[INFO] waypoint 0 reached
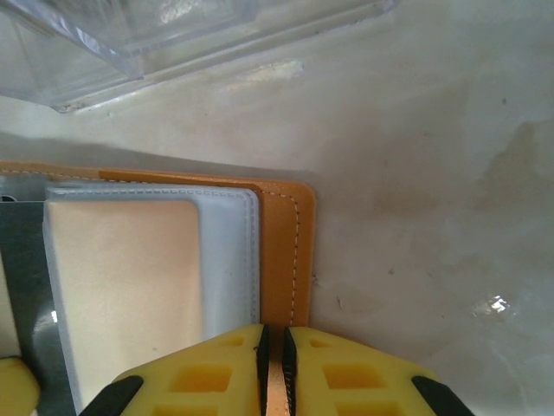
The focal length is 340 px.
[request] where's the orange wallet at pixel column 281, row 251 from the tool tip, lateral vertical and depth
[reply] 1 mm to the right, then 27 mm up, then 3 mm forward
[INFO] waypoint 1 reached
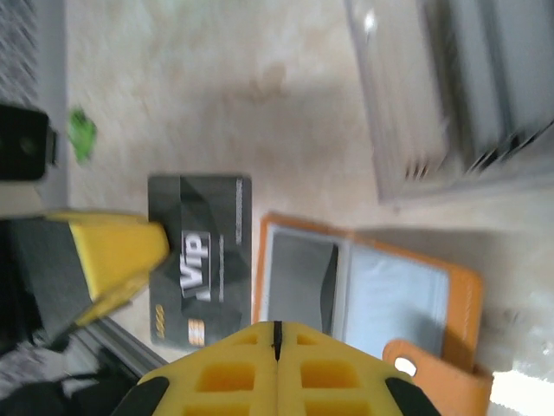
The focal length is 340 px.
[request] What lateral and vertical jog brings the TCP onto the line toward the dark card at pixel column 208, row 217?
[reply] 32 mm to the left, then 3 mm up
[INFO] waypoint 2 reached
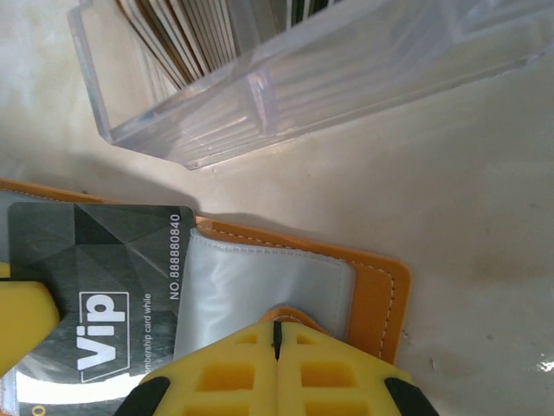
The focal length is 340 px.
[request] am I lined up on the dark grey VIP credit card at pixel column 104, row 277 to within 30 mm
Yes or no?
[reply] no
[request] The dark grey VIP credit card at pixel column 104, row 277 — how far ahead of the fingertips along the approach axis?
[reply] 17 mm
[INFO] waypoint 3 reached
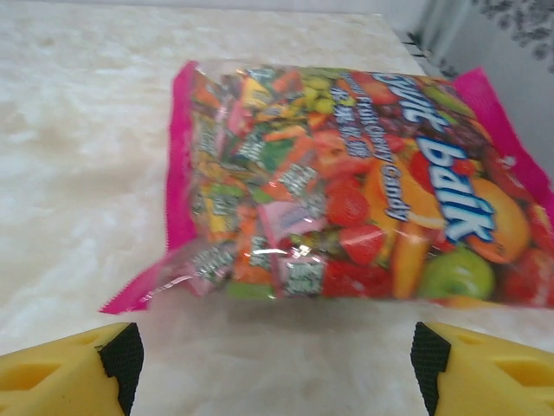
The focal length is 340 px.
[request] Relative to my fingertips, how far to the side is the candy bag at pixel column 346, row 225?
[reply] 33 mm to the right
